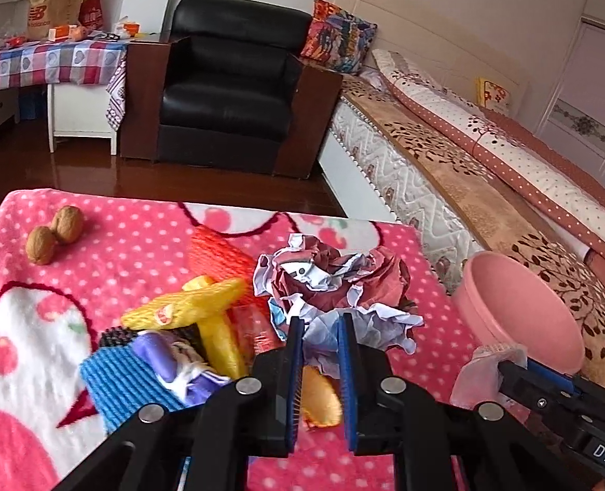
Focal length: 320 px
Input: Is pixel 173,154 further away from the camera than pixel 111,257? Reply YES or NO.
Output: YES
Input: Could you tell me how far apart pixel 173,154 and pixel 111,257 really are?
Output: About 1166mm apart.
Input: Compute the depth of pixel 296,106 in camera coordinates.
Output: About 1265mm from the camera.
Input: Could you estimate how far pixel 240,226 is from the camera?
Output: 339mm from the camera.
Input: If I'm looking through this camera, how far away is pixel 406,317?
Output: Pixel 406,317 sits about 132mm away.
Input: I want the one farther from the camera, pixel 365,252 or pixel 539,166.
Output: That's pixel 539,166.
